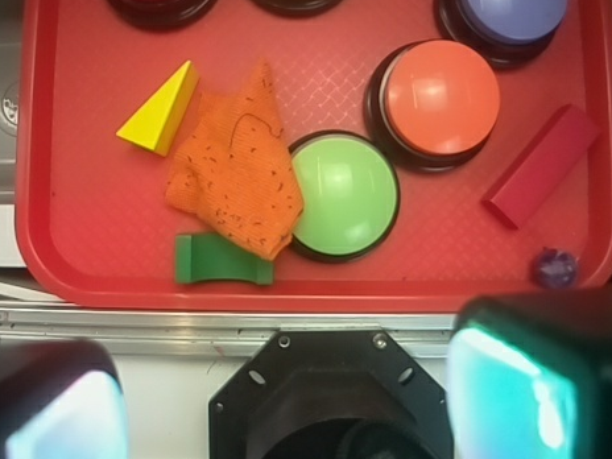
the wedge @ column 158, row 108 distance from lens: 26.2 centimetres
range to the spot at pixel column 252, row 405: 27.0 centimetres
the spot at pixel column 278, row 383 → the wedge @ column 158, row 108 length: 18.5 centimetres
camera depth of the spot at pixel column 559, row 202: 30.8 centimetres
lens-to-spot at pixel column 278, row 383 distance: 26.9 centimetres
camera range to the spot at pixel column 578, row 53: 31.0 centimetres
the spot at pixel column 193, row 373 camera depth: 29.1 centimetres
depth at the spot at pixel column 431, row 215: 30.1 centimetres
